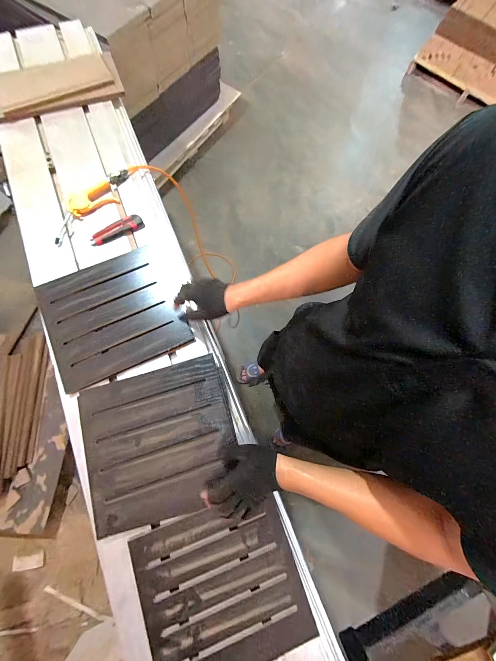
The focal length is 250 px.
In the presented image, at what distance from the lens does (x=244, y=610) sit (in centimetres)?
49.2

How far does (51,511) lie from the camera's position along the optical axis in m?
1.209

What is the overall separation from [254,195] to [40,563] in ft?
8.058

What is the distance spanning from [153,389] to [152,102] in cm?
173.0

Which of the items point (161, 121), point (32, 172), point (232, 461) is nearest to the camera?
point (232, 461)

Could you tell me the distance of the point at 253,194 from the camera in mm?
1793

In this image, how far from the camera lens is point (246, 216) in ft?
5.777

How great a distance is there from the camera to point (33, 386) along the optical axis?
1.315 metres

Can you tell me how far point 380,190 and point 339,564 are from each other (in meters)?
2.326

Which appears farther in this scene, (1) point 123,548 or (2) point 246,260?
(2) point 246,260

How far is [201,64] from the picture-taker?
4.952ft

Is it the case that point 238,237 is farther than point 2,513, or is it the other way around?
point 238,237

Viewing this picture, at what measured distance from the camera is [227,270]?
170.3 centimetres

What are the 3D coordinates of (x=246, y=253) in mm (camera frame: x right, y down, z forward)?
(-9, -543, 1736)

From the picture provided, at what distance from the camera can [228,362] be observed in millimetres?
1498

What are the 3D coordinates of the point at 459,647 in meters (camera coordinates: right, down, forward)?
(0.458, 0.688, 0.531)

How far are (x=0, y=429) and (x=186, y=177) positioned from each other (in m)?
1.826

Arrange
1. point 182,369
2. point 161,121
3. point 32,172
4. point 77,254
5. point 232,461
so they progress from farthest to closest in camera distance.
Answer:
point 161,121 > point 32,172 > point 77,254 > point 182,369 > point 232,461

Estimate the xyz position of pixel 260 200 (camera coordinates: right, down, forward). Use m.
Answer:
(0.092, -0.941, 1.778)

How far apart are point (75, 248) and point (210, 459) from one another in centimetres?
65.8

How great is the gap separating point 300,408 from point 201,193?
170.3 centimetres

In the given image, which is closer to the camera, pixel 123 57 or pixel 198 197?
pixel 123 57

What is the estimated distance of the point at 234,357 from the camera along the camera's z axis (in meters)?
1.515
